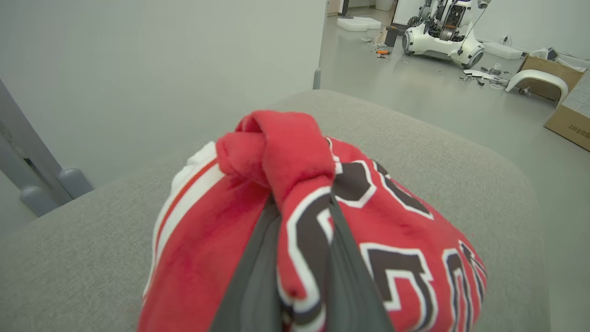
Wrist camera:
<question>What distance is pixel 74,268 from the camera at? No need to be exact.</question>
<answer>0.19 m, roughly.</answer>
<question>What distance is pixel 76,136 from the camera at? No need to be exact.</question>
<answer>0.45 m, roughly.</answer>
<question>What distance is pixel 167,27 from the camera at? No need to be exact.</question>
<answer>0.50 m, roughly.</answer>
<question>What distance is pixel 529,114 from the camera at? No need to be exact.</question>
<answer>1.44 m, roughly.</answer>
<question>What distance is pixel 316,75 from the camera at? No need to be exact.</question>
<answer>1.06 m, roughly.</answer>
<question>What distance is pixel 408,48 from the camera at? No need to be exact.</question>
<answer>2.09 m, roughly.</answer>
